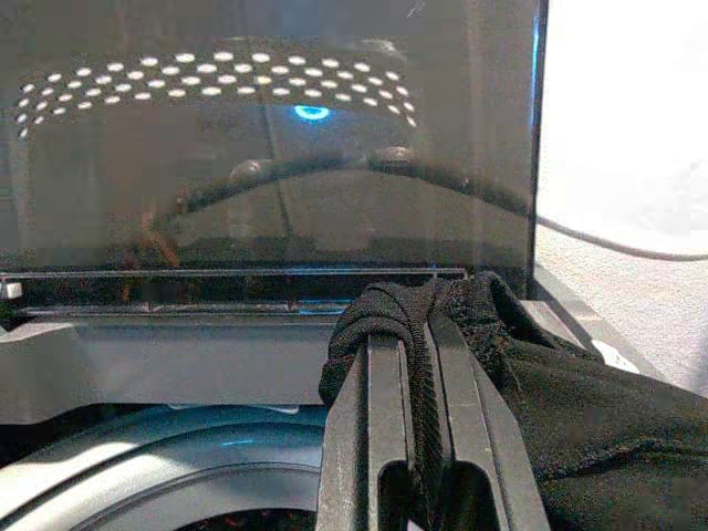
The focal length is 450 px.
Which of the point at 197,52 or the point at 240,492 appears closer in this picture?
the point at 197,52

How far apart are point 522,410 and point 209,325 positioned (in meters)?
0.216

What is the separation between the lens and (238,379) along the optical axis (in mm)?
297

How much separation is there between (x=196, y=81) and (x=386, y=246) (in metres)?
0.153

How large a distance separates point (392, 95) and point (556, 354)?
0.195 meters

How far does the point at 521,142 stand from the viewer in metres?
0.261

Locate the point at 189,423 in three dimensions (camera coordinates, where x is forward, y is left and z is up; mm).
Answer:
(344, 127, -125)

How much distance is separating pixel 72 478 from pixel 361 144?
1.014ft

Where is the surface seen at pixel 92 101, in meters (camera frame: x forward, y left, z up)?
(0.273, 0.161, 0.098)

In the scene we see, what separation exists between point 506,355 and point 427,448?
46mm

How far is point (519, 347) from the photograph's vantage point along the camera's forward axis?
0.115m

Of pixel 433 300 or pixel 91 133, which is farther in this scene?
pixel 91 133

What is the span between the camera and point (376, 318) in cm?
10.2

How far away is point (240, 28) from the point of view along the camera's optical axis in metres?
0.257

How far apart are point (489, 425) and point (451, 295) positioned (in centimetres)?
5.0

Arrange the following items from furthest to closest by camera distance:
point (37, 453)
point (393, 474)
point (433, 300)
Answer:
point (37, 453) > point (433, 300) > point (393, 474)

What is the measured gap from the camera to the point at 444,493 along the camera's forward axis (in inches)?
2.81

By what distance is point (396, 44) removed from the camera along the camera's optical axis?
255 mm

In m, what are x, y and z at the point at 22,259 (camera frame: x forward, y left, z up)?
(0.300, 0.223, 0.001)

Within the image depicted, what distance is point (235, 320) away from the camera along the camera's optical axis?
0.927 ft

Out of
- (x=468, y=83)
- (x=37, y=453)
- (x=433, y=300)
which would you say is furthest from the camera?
(x=37, y=453)

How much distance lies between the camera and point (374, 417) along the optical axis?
7.4 centimetres

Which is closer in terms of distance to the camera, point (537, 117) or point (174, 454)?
point (537, 117)
